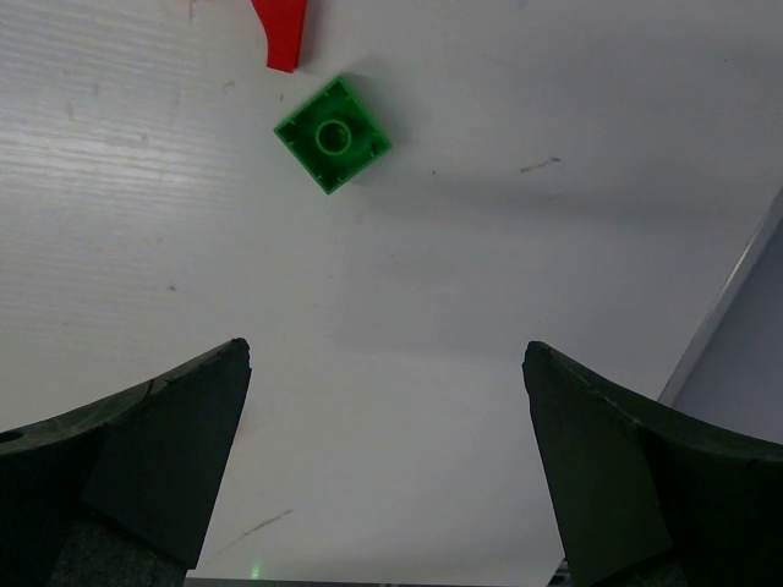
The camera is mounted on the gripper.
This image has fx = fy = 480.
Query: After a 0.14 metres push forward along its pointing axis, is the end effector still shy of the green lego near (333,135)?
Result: No
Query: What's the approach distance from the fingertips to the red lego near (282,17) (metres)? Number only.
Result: 0.095
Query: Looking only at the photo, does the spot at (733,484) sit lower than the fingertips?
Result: Yes
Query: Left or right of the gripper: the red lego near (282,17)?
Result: left
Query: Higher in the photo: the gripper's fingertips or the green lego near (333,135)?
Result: The green lego near (333,135)
